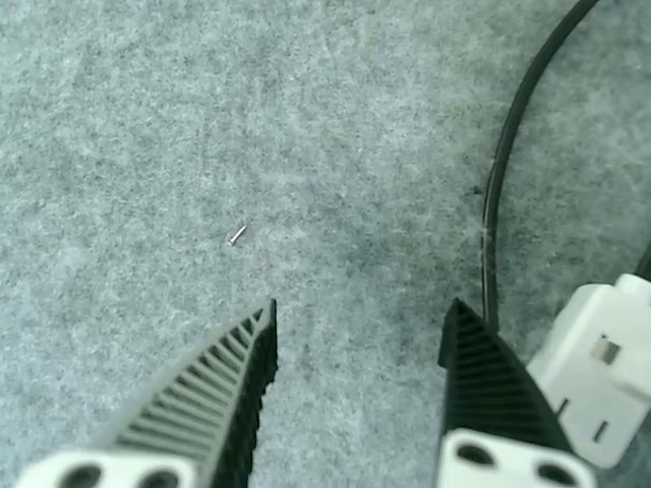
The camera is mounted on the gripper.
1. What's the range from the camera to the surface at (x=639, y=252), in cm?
15.1 centimetres
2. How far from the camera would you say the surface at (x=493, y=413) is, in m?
0.079 metres
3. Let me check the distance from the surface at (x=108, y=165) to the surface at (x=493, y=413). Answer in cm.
16.4 centimetres
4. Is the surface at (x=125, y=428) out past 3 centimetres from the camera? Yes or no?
yes
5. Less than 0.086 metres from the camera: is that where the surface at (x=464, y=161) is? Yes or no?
no
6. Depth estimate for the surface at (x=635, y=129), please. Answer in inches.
6.0 inches
